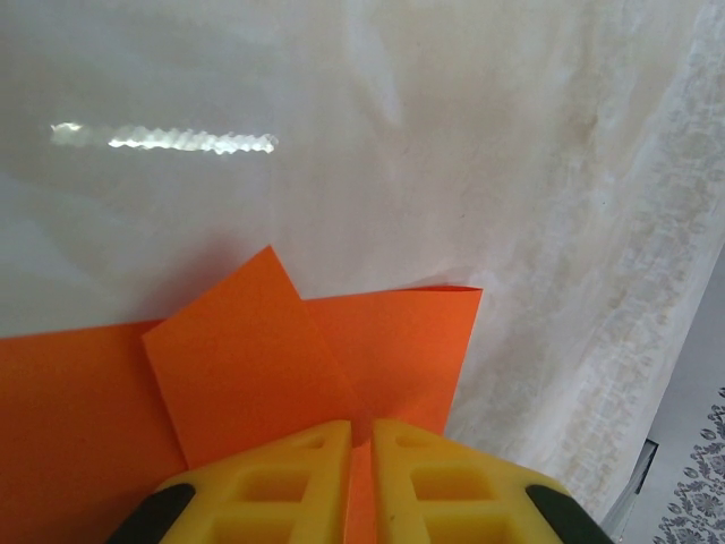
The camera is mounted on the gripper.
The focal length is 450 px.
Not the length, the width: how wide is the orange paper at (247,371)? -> Approx. 2.6 cm.
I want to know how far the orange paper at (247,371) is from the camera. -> Approx. 6.9 cm.
